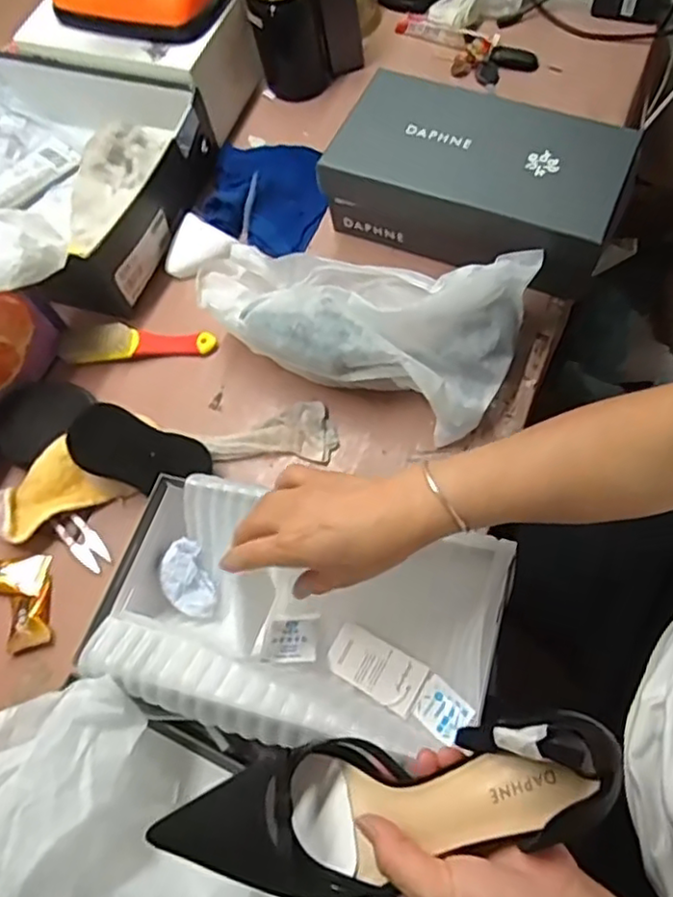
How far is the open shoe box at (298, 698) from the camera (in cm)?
51.3
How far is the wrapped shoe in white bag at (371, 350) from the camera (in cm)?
65.0
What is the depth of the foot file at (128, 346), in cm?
68.2
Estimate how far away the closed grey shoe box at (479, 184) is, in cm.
70.2
